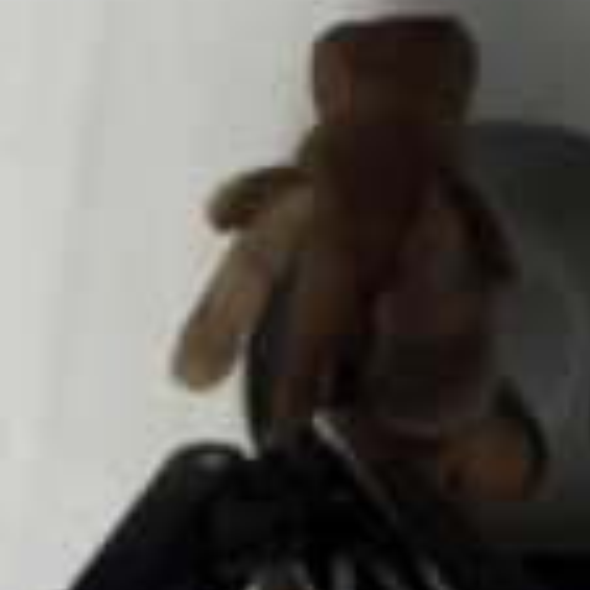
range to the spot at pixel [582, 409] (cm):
25.4
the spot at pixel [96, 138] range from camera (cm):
28.3
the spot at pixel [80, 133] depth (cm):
28.4
